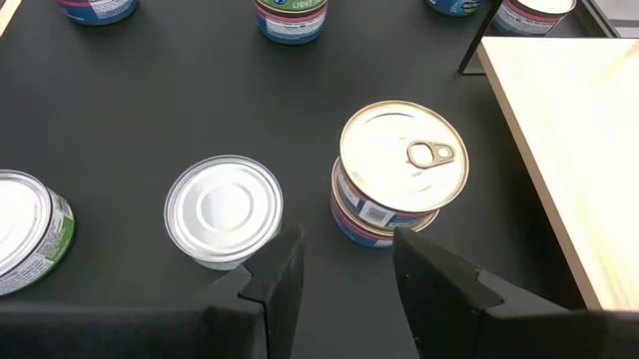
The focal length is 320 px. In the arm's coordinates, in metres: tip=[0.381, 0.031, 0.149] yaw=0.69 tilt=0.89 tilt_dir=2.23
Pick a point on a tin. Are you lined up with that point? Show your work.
Tin: pixel (36, 214)
Where the gripper would land if lowered vertically: (327, 309)
Error right in the picture ~ -0.203 m
Error up in the picture ~ 0.053 m
Picture right, in the arm's axes = (cos(yaw), sin(yaw)) = (cos(0.69), sin(0.69)) = (0.771, 0.637)
Picture up, in the arm's axes = (-sin(yaw), cos(yaw)) = (-0.637, 0.771)
Move = error right * picture right + error up * picture up = -0.203 * (0.771, 0.637) + 0.053 * (-0.637, 0.771) = (-0.190, -0.088) m
Goal = tip + move = (0.381, 0.031) + (-0.190, -0.088) = (0.191, -0.057) m
Distance to move = sqrt((-0.190)**2 + (-0.088)**2) = 0.209 m
Lined up (within 0.02 m)? 0.209 >= 0.02, so no
